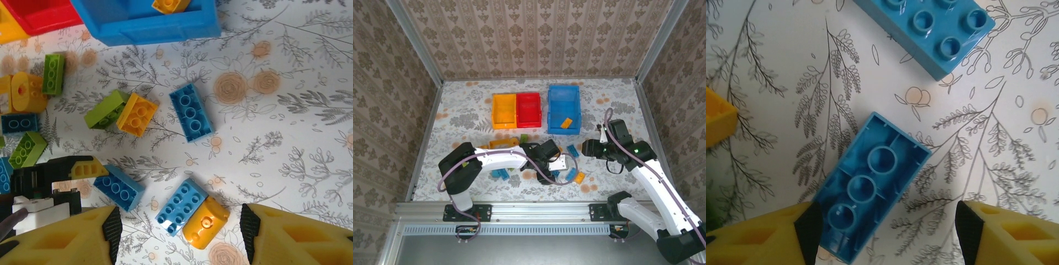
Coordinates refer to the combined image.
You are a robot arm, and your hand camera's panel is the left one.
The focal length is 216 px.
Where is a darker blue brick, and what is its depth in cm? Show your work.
Location: (190, 112)
Edge pixels: (181, 88), (201, 136)
Span in pixels = sqrt((201 - 181)**2 + (136 - 88)**2) = 52 px
Actual span ~ 6.2 cm
Depth = focal length * actual span / span in pixels = 216 * 6.2 / 52 = 25.8 cm
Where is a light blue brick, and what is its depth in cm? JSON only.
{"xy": [179, 208], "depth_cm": 25.3}
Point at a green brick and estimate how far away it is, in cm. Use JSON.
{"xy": [107, 109], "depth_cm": 27.8}
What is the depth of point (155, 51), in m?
0.292
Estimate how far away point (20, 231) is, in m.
0.145
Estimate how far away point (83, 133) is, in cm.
32.9
